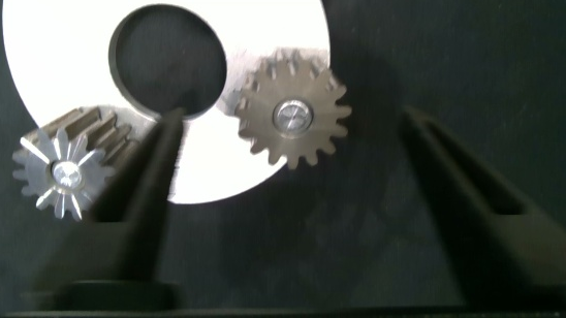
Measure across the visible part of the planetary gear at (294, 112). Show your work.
Actual span ≈ 4.0 cm
Edges: (246, 83), (334, 137)
Span in the image = √((334 − 246)² + (137 − 83)²) = 103 px
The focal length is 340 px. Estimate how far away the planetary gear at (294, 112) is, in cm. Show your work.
Distance from the camera = focal length × actual span / span in the image = 340 × 4.0 / 103 = 13.2 cm
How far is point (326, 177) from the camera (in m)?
0.171
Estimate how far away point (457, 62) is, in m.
0.148
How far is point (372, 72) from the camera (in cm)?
15.0
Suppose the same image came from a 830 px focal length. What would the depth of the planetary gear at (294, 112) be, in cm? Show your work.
Distance from the camera = focal length × actual span / span in the image = 830 × 4.0 / 103 = 32.2 cm
